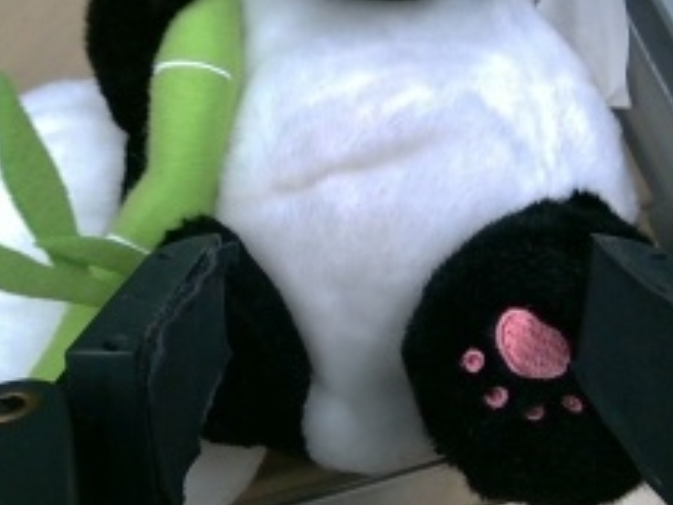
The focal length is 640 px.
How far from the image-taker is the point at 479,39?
0.132 metres

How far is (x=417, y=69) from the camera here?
12.8 centimetres

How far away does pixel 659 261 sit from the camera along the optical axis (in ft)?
0.294

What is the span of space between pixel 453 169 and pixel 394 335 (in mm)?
35

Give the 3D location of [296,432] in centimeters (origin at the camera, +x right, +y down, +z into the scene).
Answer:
(-0.8, 3.9, 13.8)

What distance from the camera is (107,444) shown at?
0.071 metres

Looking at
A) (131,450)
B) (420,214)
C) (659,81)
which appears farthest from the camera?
(659,81)

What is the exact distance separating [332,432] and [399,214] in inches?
1.93

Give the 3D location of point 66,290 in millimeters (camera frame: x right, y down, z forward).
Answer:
(-55, 8, 131)

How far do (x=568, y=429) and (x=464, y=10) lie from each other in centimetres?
8.6

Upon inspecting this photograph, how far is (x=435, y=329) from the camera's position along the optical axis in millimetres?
122

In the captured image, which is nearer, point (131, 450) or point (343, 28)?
point (131, 450)

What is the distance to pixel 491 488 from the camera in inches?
4.92

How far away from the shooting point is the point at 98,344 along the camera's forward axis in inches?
2.78

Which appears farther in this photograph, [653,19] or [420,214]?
[653,19]

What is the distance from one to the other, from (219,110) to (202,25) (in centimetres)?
1.7

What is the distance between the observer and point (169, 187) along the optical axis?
0.125 m

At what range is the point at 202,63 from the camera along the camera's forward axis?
130 millimetres

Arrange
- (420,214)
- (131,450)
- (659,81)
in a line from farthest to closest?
(659,81)
(420,214)
(131,450)

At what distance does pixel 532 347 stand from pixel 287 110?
0.065 meters

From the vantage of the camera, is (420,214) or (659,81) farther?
(659,81)

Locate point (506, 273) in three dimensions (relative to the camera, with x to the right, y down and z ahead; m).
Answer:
(0.029, 0.004, 0.110)

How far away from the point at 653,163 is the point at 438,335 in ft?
0.274
